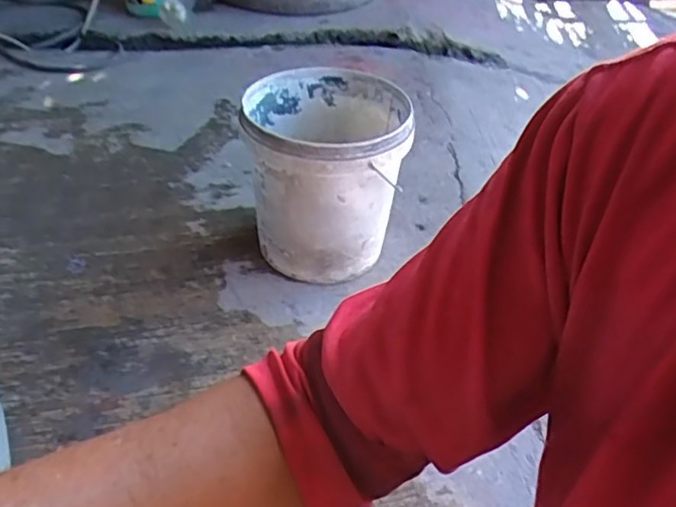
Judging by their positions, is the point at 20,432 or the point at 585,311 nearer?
the point at 585,311

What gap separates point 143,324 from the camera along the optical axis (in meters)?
1.06

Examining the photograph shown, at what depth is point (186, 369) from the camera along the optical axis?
3.313 feet

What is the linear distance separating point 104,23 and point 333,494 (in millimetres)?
1916

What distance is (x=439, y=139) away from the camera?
5.264ft

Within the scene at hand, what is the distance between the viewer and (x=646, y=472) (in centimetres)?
24.1

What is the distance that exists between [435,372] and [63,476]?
176mm

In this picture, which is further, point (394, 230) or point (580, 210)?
point (394, 230)

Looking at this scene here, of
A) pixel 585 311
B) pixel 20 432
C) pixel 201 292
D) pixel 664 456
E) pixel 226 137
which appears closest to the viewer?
pixel 664 456

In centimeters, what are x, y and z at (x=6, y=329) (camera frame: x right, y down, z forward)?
(-56.4, 12.9, 103.6)

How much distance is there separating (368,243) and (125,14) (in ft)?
4.51

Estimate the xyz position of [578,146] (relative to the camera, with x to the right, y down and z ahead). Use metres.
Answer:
(0.103, -0.046, 0.259)

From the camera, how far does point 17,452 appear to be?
864 millimetres

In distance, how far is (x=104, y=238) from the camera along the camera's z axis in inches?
48.58

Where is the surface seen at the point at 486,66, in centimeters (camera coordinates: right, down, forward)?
(52.3, -65.7, 214.5)

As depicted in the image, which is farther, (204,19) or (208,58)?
(204,19)

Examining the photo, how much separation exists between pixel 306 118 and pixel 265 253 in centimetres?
27.6

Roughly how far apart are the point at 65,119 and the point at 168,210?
0.46 m

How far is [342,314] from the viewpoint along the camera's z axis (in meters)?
0.36

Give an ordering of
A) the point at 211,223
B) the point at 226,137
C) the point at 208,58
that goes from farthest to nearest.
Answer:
the point at 208,58, the point at 226,137, the point at 211,223

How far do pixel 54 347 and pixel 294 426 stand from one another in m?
0.83

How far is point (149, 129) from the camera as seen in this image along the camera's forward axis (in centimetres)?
152.2

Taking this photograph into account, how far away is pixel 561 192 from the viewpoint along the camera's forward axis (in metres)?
0.27
